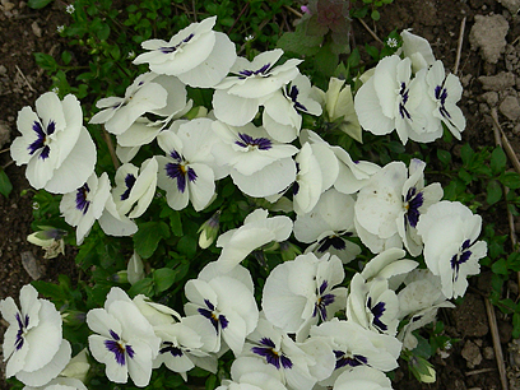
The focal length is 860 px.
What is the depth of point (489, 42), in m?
0.639
